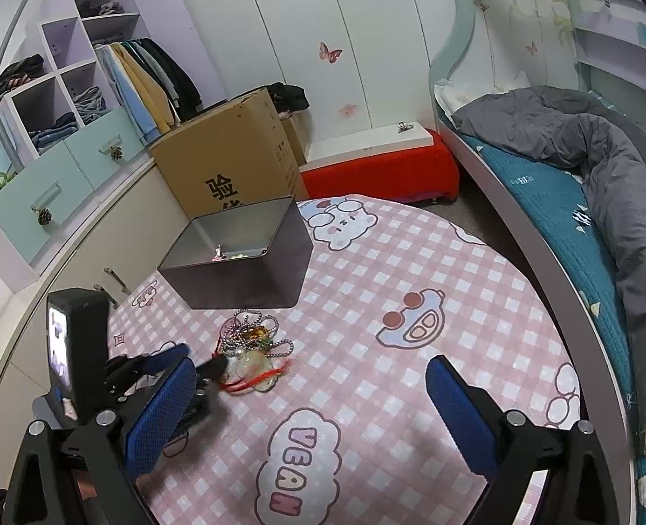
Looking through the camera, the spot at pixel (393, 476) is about 140 millimeters away.
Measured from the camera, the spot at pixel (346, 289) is 268 millimeters away.
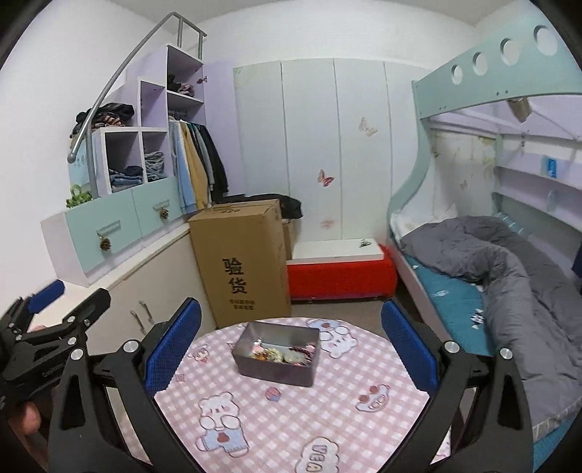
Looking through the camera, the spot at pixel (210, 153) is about 1388 millimeters away.
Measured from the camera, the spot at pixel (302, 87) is 1377 millimeters away.
